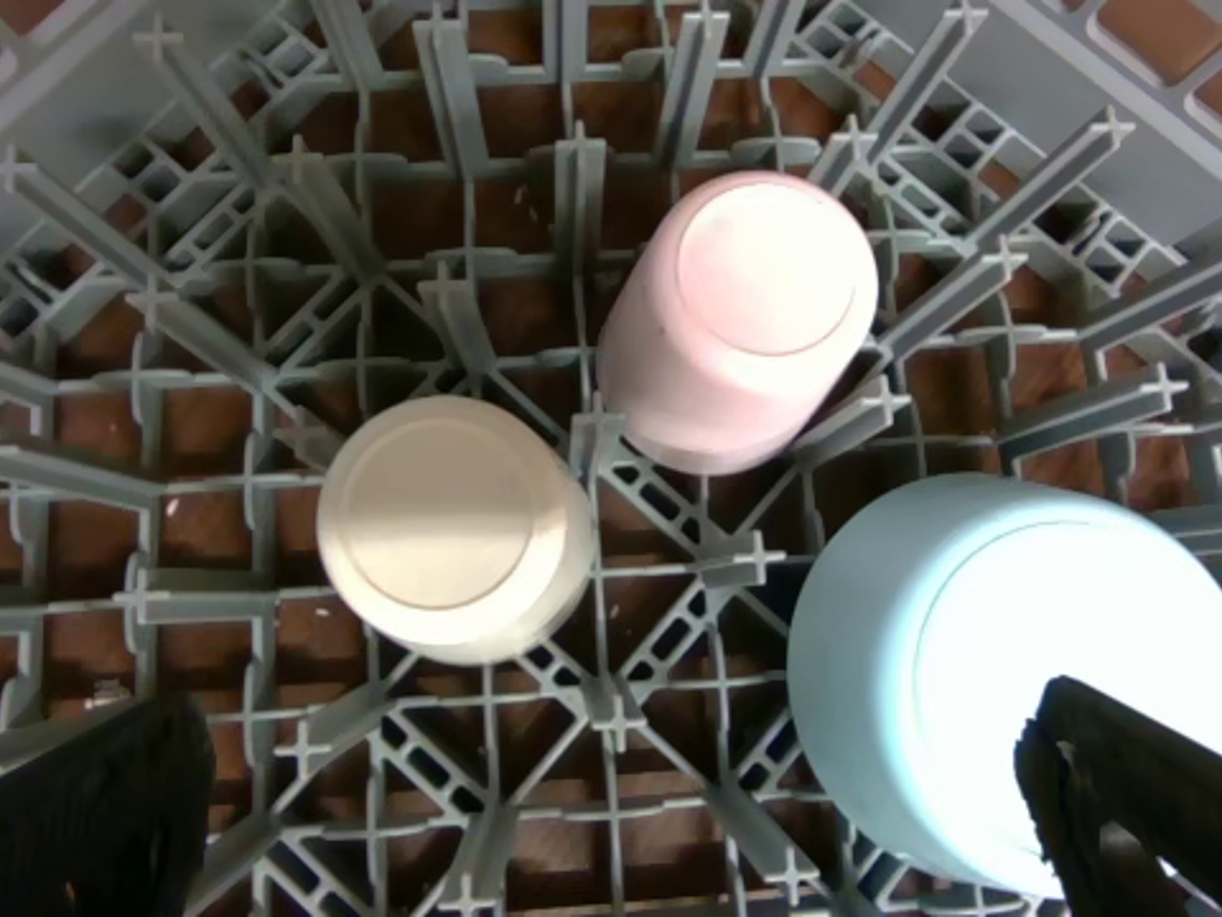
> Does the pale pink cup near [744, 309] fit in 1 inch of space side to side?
no
